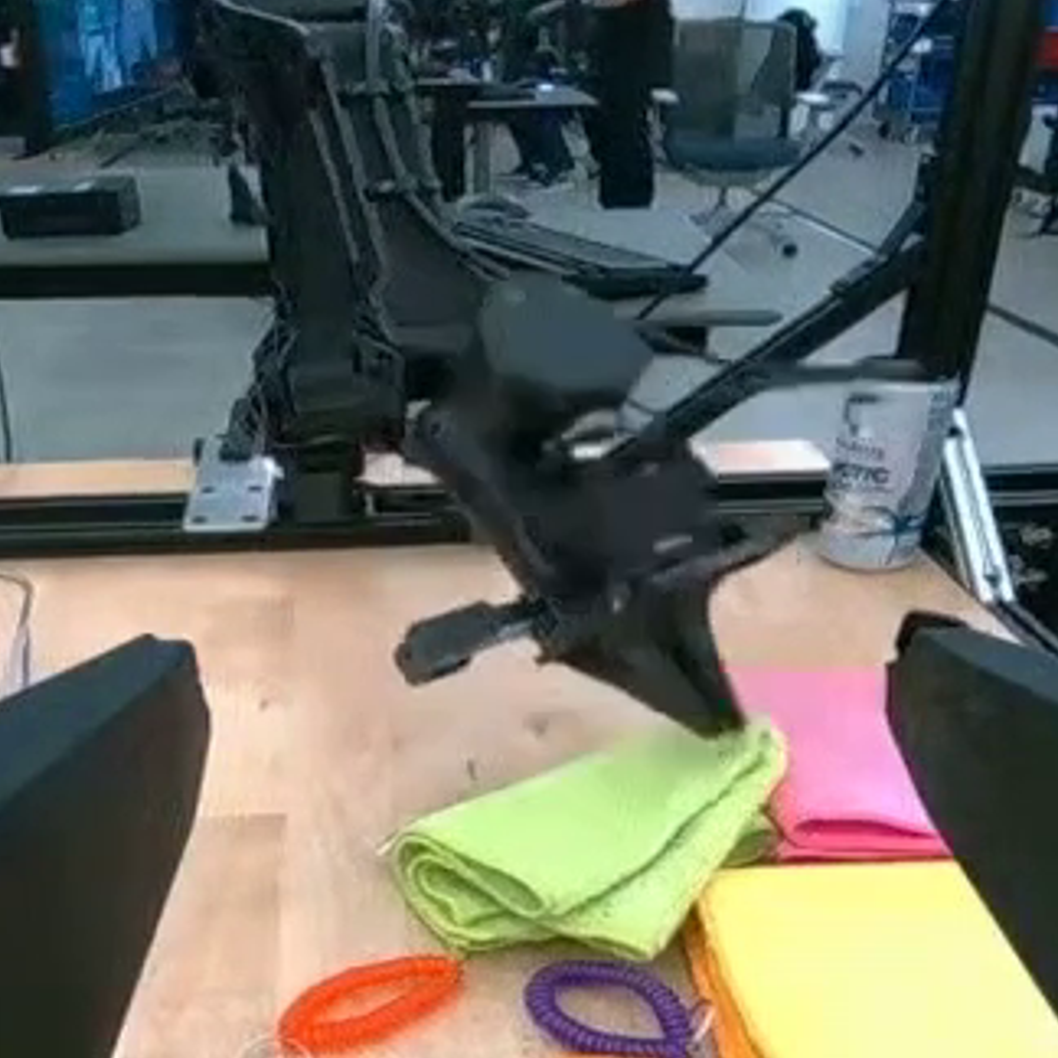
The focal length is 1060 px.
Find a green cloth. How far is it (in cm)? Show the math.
Location: (576, 857)
Edge pixels: (425, 921), (763, 809)
Apparent size = sqrt((763 - 425)^2 + (921 - 809)^2) = 356 px
Actual size ≈ 14.6 cm
Distance from the camera = focal length * actual size / apparent size = 1060 * 14.6 / 356 = 43.5 cm
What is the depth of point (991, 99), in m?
0.57
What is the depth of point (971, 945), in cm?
39.0
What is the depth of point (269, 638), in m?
0.60
